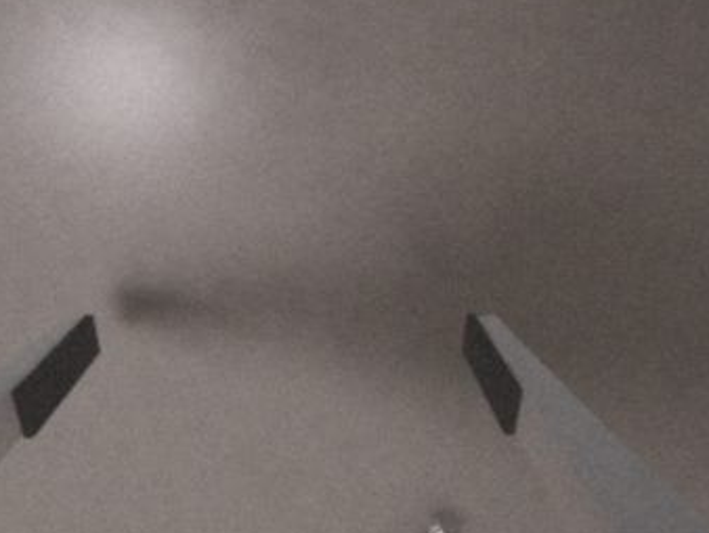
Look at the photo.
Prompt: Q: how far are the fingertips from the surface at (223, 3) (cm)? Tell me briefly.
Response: Looks like 8.1 centimeters.

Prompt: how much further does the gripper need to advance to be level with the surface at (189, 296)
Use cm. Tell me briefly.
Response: Roughly 1.4 centimeters.

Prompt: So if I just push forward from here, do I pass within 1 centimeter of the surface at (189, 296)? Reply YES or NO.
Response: NO

